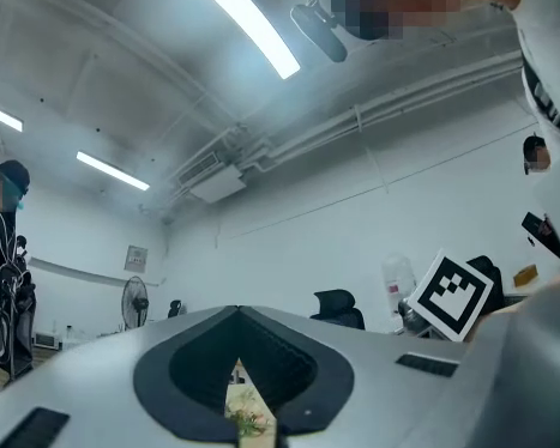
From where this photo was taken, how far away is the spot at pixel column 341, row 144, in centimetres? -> 246.9 centimetres.
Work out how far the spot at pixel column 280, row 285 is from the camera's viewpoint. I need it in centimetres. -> 230.6 centimetres.
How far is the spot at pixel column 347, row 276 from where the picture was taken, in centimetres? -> 196.8 centimetres.
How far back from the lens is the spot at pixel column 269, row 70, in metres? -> 1.857 metres.
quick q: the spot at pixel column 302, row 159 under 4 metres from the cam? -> Yes.
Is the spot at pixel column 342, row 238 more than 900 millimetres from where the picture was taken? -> Yes.
